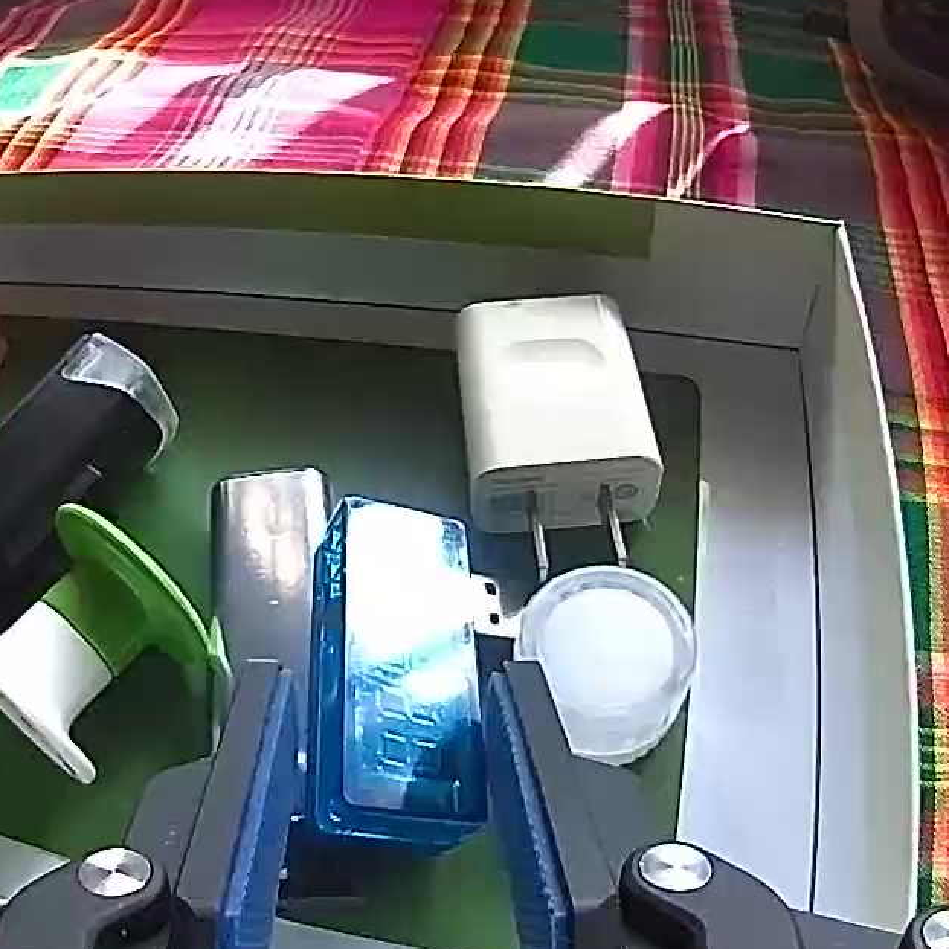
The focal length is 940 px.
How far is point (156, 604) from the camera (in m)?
0.14
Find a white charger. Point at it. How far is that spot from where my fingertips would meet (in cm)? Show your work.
Where the fingertips would meet: pixel (389, 715), depth ≈ 12.9 cm
White charger: pixel (560, 447), depth ≈ 15.2 cm
Forward = object depth - fingertip depth = 15.2 - 12.9 = 2.3 cm
Right of the fingertips ≈ 2.8 cm
Down from the fingertips ≈ -3.8 cm
Total distance = √(forward² + right² + down²) = √(2.3² + 2.8² + (-3.8)²) = 5.3 cm
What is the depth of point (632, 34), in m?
0.30
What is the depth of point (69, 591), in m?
0.14
